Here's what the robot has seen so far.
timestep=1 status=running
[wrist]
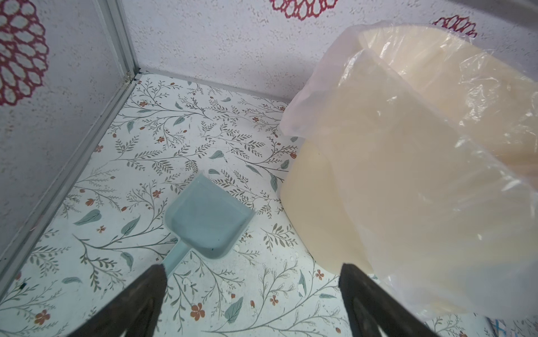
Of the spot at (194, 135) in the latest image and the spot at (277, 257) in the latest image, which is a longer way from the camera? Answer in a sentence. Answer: Of the spot at (194, 135) in the latest image and the spot at (277, 257) in the latest image, the more remote from the camera is the spot at (194, 135) in the latest image.
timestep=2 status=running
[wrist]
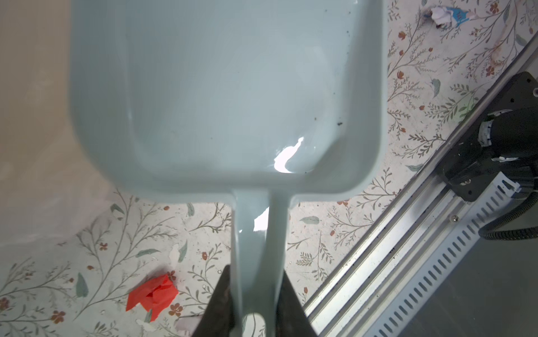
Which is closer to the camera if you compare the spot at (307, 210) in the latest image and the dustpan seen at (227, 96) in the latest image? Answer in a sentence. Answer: Comparing the spot at (307, 210) in the latest image and the dustpan seen at (227, 96) in the latest image, the smaller distance from the camera belongs to the dustpan seen at (227, 96) in the latest image.
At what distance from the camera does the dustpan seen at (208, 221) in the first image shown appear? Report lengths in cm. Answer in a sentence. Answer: The distance between the lens and the dustpan seen at (208, 221) in the first image shown is 31.3 centimetres.
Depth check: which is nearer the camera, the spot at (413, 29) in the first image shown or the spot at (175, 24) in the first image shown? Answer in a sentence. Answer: Weighing the spot at (413, 29) in the first image shown against the spot at (175, 24) in the first image shown for camera distance, the nearer is the spot at (413, 29) in the first image shown.
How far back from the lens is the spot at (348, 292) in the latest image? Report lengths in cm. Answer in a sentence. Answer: The scene depth at the spot at (348, 292) in the latest image is 28.3 centimetres.
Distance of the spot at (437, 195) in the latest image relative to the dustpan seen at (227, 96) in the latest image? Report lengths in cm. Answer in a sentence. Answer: From the dustpan seen at (227, 96) in the latest image to the spot at (437, 195) in the latest image it is 36.9 centimetres.
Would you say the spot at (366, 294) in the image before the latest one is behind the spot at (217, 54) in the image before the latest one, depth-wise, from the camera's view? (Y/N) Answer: N.
